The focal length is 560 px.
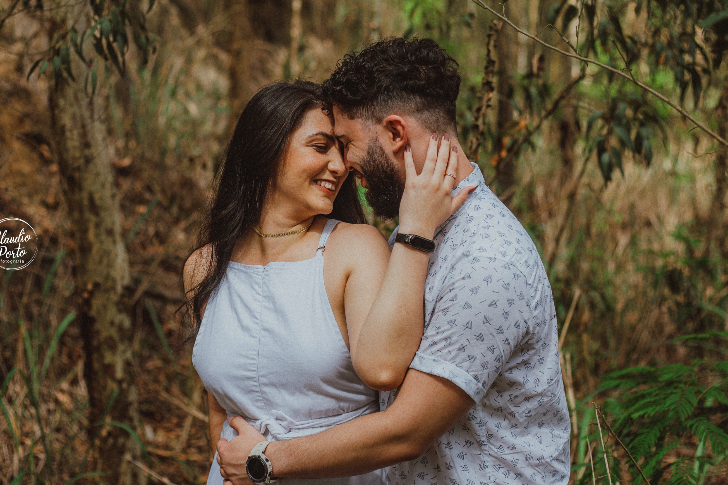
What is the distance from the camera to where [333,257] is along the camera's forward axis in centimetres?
162

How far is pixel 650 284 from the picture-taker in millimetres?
4279

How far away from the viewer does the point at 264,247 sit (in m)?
1.81

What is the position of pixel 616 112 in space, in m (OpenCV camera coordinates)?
(1.12, -0.58, 2.49)

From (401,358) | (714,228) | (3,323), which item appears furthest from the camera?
(714,228)

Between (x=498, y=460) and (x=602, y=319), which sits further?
(x=602, y=319)

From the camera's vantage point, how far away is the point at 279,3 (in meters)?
10.5

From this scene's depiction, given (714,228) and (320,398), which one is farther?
(714,228)

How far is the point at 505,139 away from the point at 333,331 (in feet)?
5.58

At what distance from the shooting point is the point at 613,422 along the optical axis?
2.72m

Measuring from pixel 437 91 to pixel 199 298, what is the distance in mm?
1031

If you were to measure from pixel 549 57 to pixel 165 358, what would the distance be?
9.36 m

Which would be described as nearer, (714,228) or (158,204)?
(714,228)

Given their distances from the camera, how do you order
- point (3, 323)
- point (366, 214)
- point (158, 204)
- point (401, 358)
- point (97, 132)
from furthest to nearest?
point (158, 204) > point (3, 323) > point (97, 132) > point (366, 214) > point (401, 358)

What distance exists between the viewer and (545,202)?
15.5ft

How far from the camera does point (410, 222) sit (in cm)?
137

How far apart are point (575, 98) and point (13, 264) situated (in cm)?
409

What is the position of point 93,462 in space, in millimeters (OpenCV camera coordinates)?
(-1460, 1189, 3024)

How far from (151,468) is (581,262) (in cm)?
303

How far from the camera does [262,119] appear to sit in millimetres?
1771

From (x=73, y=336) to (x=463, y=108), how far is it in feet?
11.1

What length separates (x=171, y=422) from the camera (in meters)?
4.03

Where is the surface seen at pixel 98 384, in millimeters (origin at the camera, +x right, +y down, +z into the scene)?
(-1387, 741, 2928)
